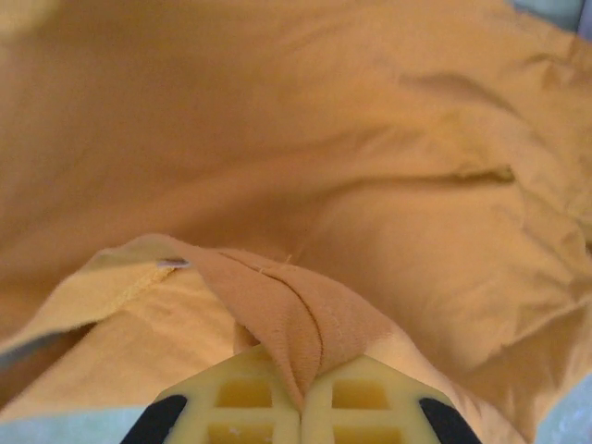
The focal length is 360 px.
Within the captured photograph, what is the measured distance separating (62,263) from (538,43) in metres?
0.313

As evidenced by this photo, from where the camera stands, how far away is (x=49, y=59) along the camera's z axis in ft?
0.462

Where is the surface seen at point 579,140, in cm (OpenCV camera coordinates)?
(21.9, -6.3, 27.8)

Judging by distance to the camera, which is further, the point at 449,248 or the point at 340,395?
the point at 449,248

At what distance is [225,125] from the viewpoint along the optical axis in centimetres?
18.2

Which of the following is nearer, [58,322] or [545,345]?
[58,322]

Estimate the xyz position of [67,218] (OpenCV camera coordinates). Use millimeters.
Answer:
(-102, -1, 161)

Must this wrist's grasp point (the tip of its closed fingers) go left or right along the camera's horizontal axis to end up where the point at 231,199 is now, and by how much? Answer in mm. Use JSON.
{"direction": "left", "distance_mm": 35}

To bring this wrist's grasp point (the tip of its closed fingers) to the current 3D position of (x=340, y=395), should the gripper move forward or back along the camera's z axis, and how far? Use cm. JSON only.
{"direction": "back", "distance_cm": 2.4}

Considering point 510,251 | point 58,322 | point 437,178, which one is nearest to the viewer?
point 58,322

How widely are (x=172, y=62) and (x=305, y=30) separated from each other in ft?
0.224

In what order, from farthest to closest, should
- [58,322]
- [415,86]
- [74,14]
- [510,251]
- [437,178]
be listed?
[510,251] → [437,178] → [415,86] → [58,322] → [74,14]

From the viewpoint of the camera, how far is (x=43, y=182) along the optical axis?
0.154 meters

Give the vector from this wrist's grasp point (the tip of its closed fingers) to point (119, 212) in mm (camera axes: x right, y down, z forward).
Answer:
(-83, -34, 73)

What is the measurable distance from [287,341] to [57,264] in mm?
134

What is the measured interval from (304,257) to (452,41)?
159 mm

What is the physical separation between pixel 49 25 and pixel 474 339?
330 mm

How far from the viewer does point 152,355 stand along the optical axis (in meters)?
0.186

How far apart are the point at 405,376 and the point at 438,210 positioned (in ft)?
0.657

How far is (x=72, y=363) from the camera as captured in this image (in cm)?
17.1

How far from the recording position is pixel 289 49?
181 millimetres

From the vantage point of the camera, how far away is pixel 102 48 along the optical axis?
0.147 m

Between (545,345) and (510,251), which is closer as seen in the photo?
(510,251)

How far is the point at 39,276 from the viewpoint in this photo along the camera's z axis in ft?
0.522

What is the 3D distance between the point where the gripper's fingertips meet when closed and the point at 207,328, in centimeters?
11.2

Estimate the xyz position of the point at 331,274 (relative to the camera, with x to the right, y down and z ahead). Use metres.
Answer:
(0.022, 0.033, 0.227)

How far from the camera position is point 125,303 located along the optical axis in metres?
0.178
